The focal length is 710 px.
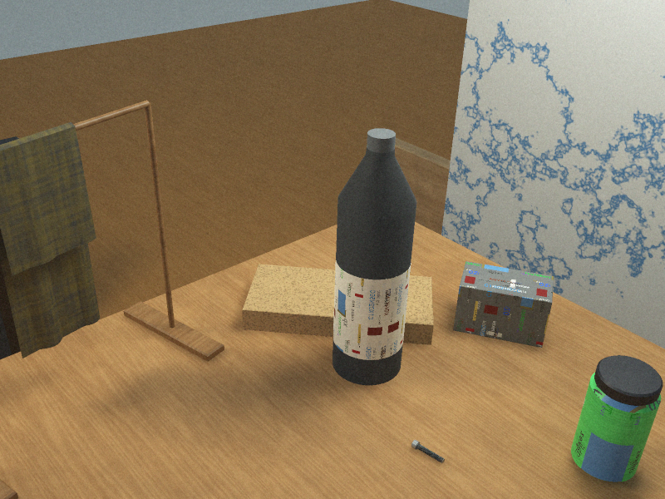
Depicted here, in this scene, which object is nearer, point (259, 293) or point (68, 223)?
point (68, 223)

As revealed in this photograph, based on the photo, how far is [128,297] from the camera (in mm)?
2378

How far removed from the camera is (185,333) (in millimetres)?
927

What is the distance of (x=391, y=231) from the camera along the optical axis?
29.95 inches

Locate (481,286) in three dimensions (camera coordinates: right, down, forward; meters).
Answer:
(0.196, 0.049, 0.930)

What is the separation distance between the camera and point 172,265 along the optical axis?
2556 millimetres

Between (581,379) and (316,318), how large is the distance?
1.133ft

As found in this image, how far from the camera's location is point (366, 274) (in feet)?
2.583

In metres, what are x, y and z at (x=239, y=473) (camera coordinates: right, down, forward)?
(-0.098, 0.236, 0.745)

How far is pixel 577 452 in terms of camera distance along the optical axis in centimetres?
75.7

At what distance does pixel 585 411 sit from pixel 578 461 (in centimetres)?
6.3

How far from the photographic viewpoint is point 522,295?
914mm

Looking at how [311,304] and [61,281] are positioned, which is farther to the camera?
[311,304]

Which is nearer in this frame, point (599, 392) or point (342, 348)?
point (599, 392)

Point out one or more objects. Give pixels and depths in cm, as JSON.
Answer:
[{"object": "bottle", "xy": [372, 265], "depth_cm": 78.0}, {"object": "box", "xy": [504, 303], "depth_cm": 92.4}, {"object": "bolt", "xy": [426, 451], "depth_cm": 77.0}, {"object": "jar", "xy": [617, 418], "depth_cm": 69.9}]

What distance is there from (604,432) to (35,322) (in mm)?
610

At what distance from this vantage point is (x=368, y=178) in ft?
2.462

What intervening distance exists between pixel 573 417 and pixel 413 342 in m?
0.219
